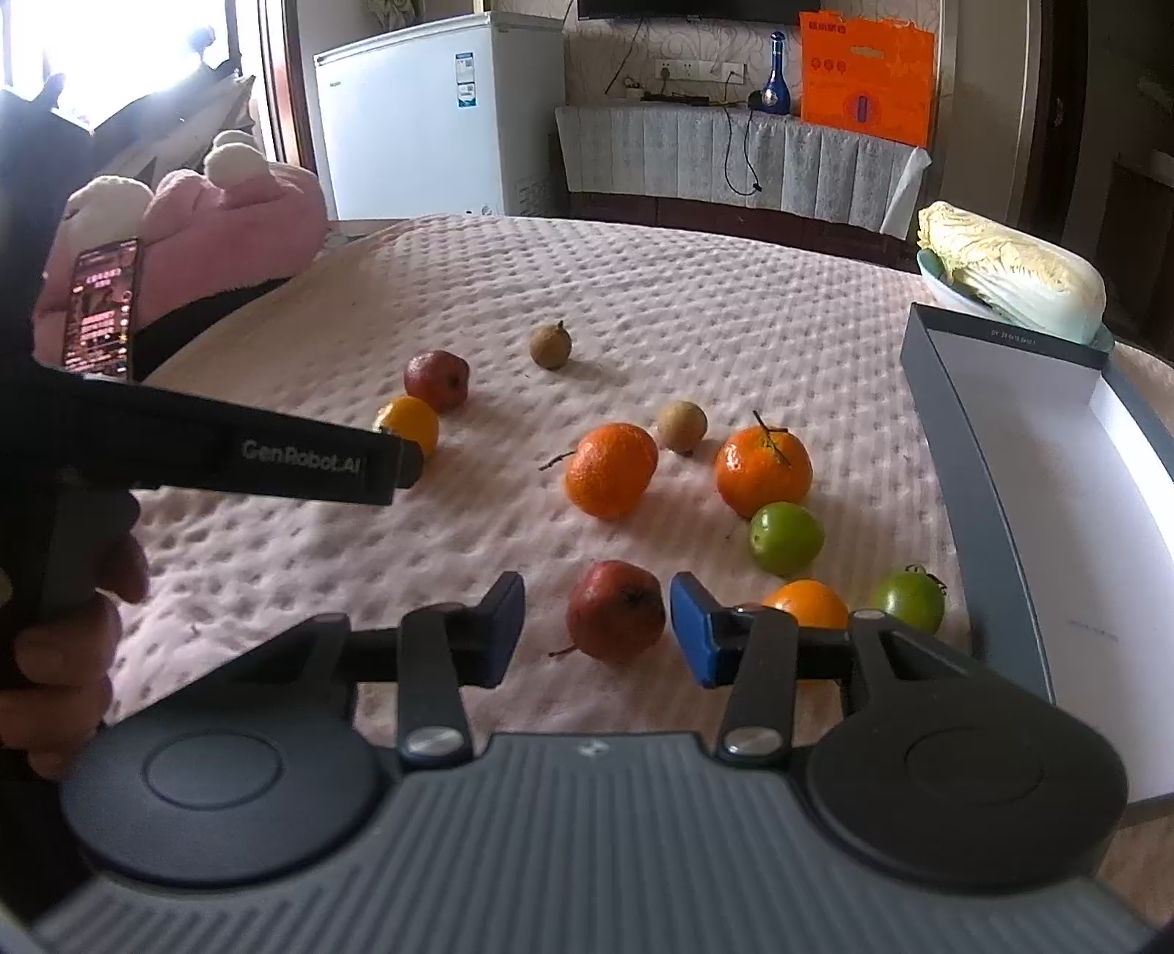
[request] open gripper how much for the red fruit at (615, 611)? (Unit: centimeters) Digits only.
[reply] 3.1
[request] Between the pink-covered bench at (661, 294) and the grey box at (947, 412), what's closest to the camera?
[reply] grey box
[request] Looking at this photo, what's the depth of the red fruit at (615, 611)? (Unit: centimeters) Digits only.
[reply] 15.9
